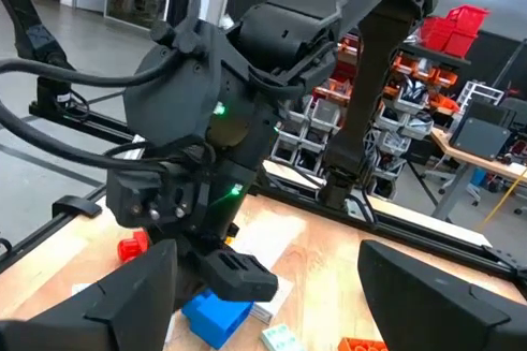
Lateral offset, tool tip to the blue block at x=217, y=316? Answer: Left 1.2 inches
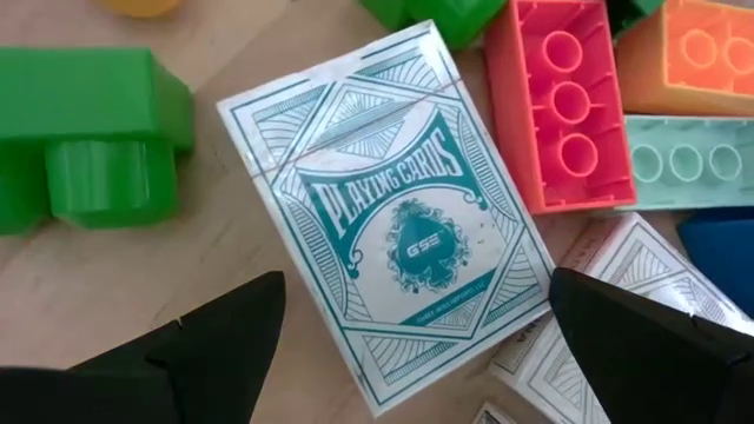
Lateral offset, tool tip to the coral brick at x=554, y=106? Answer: Right 1.7 inches
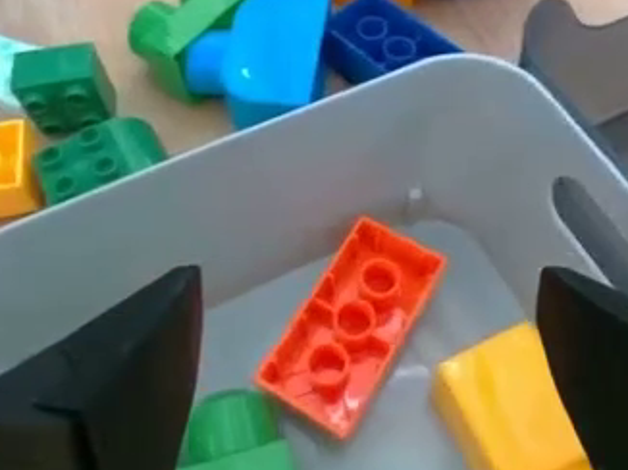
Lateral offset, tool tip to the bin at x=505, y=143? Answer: Right 1.8 inches
